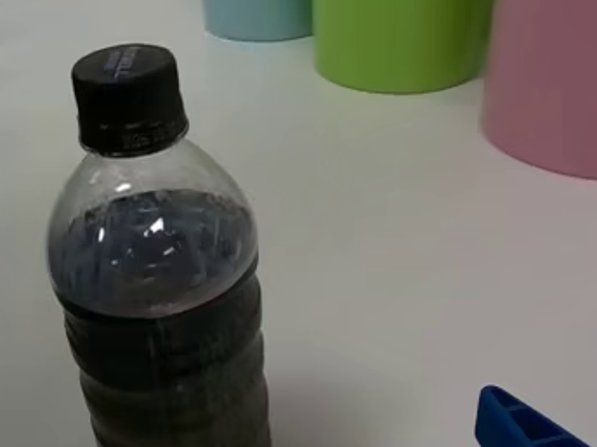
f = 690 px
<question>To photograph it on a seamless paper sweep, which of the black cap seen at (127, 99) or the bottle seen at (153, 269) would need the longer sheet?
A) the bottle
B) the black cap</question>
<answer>A) the bottle</answer>
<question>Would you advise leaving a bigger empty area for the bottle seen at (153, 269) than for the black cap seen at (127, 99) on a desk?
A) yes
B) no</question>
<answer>A) yes</answer>
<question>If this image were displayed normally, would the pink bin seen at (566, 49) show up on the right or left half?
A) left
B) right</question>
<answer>B) right</answer>
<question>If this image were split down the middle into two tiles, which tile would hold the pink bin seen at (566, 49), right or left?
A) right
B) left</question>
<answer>A) right</answer>
